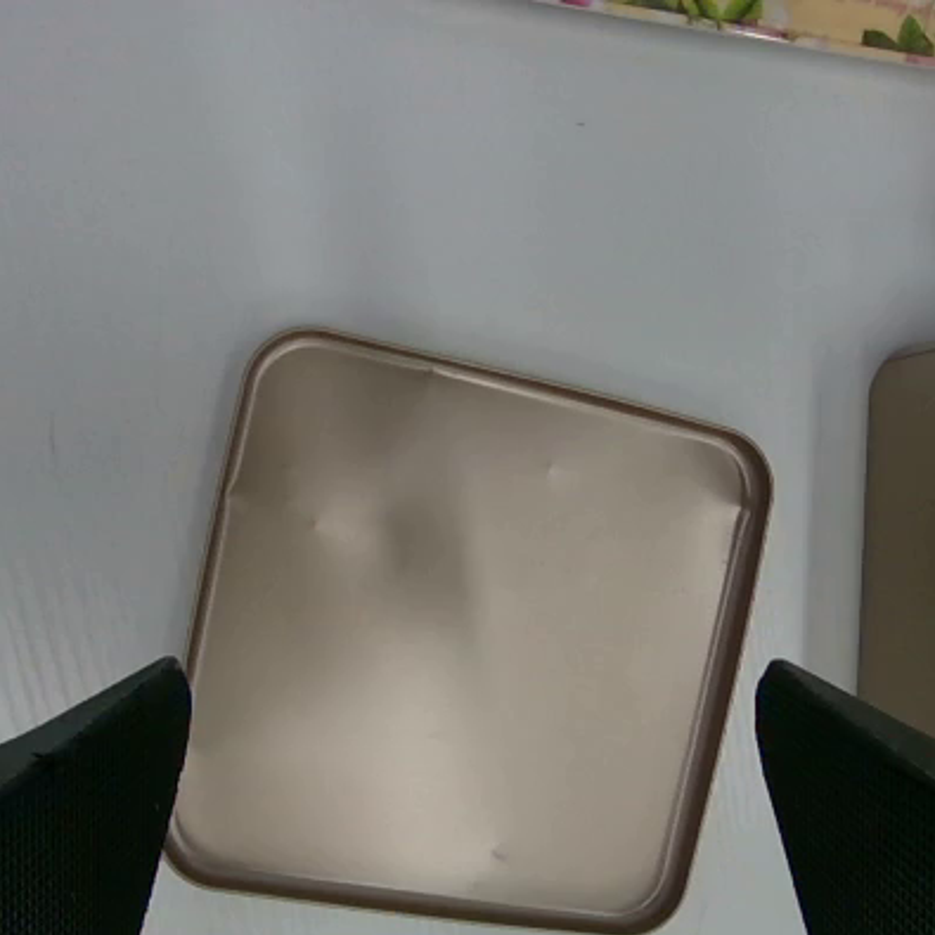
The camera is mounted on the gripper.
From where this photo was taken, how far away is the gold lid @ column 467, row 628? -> 321mm
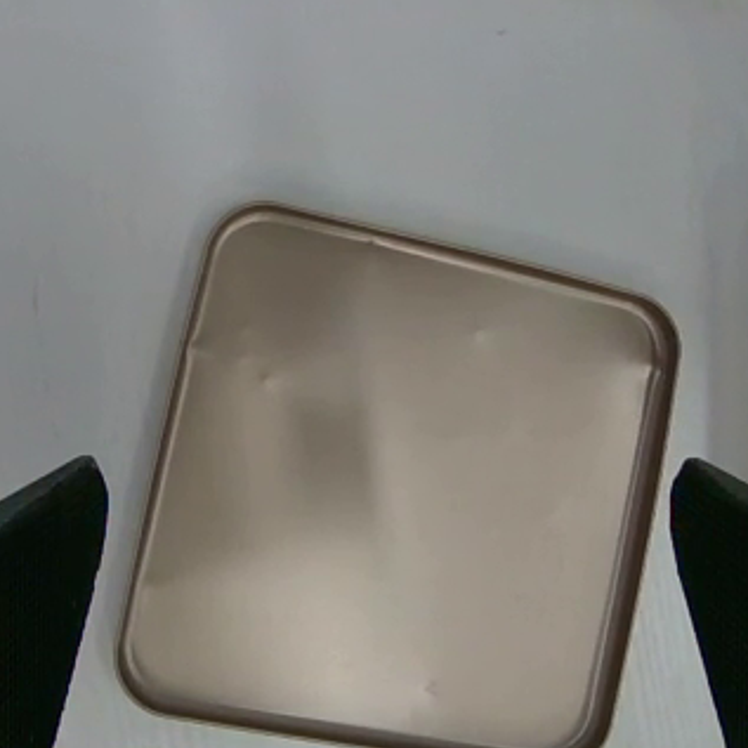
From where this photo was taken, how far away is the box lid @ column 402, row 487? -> 349mm
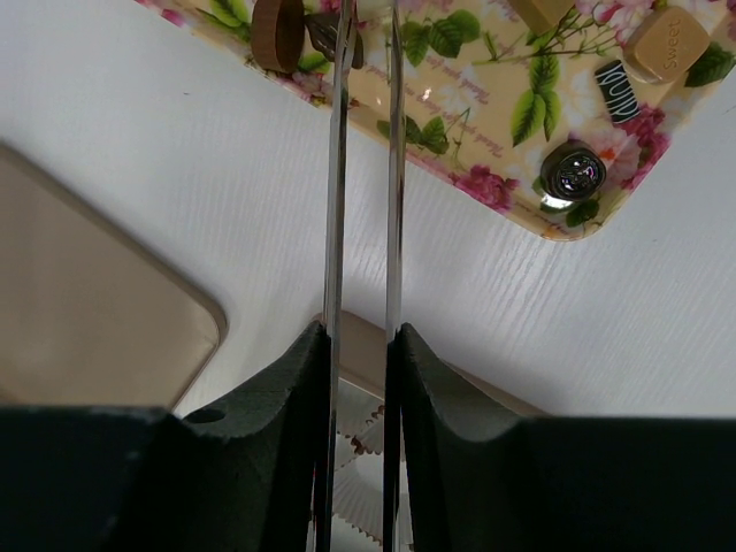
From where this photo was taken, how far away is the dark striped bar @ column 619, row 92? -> 197mm
